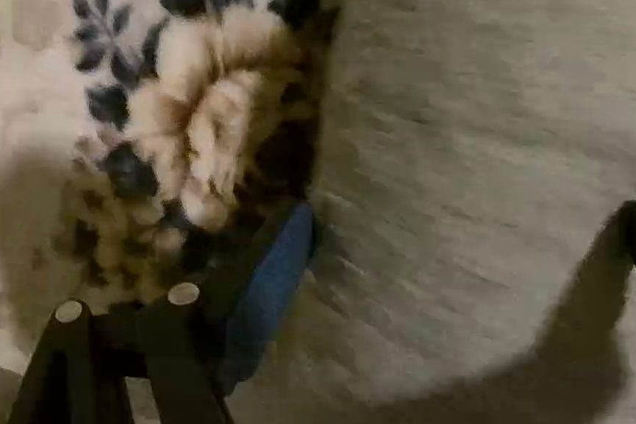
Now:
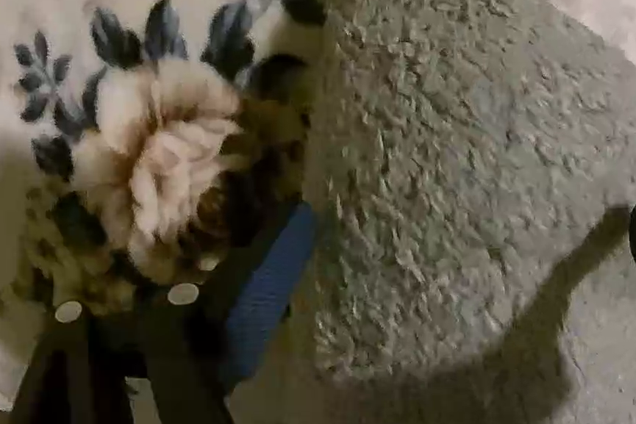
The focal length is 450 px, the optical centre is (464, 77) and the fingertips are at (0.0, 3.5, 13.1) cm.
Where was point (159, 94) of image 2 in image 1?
[222, 43]
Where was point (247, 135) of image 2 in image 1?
[309, 84]
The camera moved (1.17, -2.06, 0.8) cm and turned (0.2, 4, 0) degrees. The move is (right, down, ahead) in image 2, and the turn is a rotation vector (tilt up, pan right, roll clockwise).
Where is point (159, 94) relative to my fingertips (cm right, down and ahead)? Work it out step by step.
Match in image 1: (222, 43)
Lens distortion: too large to triangulate
Depth ≈ 15.0 cm
Right of the camera ≈ -12.2 cm
Down from the camera ≈ 0.7 cm
From the fingertips = (right, down, depth) − fingertips = (-12.2, 0.7, 15.0) − (0.0, 3.5, 13.1) = (-12.2, -2.8, 1.9) cm
Between the fingers? no
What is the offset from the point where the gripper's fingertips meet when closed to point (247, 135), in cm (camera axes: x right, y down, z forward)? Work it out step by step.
Match in image 1: (309, 84)
Lens distortion: too large to triangulate
Depth ≈ 17.1 cm
Right of the camera ≈ -9.1 cm
Down from the camera ≈ 2.4 cm
From the fingertips = (right, down, depth) − fingertips = (-9.1, 2.4, 17.1) − (0.0, 3.5, 13.1) = (-9.1, -1.1, 4.0) cm
Between the fingers? no
